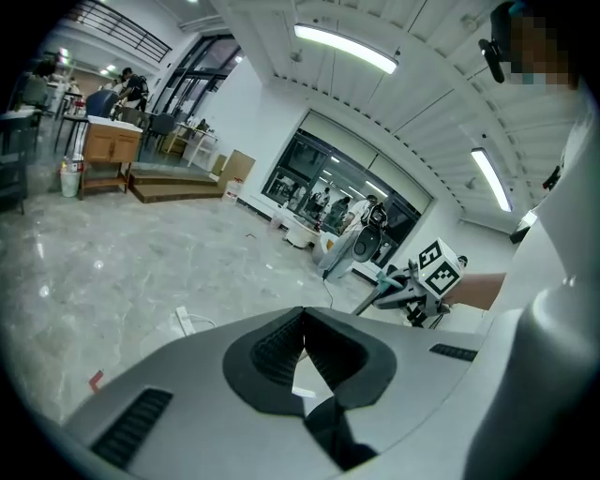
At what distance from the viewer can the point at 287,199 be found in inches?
124.36

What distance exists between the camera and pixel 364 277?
2.996 metres

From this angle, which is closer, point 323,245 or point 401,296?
point 401,296

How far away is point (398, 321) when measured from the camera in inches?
81.28

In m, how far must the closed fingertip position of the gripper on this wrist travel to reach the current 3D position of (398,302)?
0.256

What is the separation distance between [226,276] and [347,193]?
9.431 feet

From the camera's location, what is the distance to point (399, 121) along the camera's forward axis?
171.7cm

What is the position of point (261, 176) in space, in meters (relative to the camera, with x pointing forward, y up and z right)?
(2.808, 1.288, -0.835)

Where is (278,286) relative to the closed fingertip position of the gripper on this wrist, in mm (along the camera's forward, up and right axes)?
(1297, -443, -233)

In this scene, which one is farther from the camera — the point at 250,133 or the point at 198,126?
the point at 250,133

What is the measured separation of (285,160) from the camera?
2.939m

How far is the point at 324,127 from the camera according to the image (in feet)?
8.436

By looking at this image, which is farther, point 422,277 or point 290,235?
point 290,235

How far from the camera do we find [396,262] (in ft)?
9.629

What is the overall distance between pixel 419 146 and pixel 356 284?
9.591 feet

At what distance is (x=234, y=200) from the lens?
2542 mm

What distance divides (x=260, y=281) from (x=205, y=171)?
284.5cm

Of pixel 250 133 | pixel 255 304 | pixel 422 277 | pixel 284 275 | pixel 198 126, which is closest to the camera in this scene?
pixel 422 277

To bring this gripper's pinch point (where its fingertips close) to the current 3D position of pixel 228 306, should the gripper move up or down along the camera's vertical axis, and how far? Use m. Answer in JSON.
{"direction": "down", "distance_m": 0.433}

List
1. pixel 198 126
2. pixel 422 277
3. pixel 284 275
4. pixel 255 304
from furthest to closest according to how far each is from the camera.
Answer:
pixel 198 126 → pixel 284 275 → pixel 255 304 → pixel 422 277

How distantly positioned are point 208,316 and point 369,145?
12.065 ft

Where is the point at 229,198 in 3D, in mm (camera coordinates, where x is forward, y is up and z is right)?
(2454, 742, -1337)

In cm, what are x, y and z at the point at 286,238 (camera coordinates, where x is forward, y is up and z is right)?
(261.6, -1.2, -26.7)

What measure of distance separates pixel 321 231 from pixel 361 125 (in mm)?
2352

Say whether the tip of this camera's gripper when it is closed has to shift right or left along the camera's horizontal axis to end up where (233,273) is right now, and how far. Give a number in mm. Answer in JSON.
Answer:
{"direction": "left", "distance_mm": 613}

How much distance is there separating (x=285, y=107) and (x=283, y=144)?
0.863m

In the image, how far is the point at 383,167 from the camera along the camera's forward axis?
2.657m
